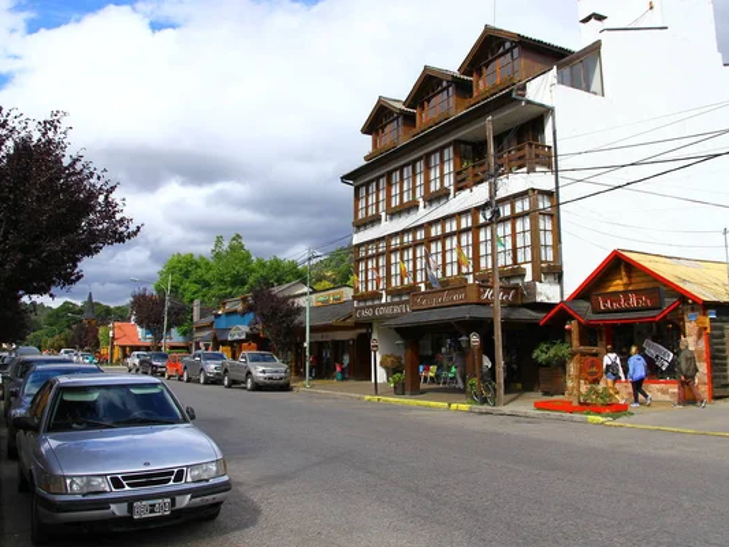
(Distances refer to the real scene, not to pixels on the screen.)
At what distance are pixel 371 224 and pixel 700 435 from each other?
70.3 ft

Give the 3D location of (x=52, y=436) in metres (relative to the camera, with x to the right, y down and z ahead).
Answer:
(-3.10, 1.62, 6.32)

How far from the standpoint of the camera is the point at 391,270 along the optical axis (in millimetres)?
30285

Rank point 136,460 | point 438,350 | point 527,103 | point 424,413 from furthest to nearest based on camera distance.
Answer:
point 438,350, point 527,103, point 424,413, point 136,460

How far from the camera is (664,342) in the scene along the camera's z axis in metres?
19.3

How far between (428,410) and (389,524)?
13.5m

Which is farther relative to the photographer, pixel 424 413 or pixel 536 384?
pixel 536 384

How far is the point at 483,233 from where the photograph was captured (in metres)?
24.5

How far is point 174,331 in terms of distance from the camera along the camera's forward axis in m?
75.2

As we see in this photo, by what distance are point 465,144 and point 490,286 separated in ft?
24.8

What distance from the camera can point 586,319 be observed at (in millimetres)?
19901

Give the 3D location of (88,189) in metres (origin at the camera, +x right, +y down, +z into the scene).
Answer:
(-4.82, -1.47, 11.09)

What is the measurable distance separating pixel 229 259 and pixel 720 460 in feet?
230

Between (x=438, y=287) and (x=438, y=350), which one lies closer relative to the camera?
(x=438, y=287)

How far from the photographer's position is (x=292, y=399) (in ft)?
76.8

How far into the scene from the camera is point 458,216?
84.3 feet

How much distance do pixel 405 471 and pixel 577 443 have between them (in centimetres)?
442

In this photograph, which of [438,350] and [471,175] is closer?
[471,175]

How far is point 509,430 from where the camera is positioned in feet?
46.5

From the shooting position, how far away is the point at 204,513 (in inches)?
230

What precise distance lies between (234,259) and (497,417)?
61766 millimetres

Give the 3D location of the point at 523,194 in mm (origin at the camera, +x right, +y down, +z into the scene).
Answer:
(5684, -2816, 22617)

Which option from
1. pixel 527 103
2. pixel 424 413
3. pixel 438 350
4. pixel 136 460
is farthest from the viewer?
pixel 438 350
